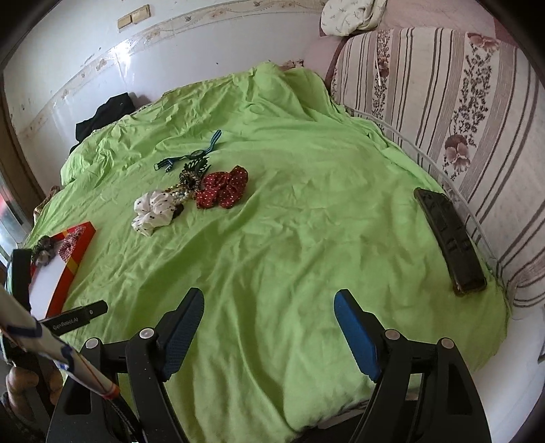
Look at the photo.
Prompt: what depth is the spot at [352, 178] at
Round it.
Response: Roughly 12 in.

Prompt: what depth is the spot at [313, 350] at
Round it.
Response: Roughly 6 in.

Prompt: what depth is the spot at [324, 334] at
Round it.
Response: Roughly 6 in.

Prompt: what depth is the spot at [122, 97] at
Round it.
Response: Roughly 23 in.

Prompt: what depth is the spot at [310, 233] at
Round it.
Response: Roughly 10 in.

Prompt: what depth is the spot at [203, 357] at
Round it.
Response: Roughly 7 in.

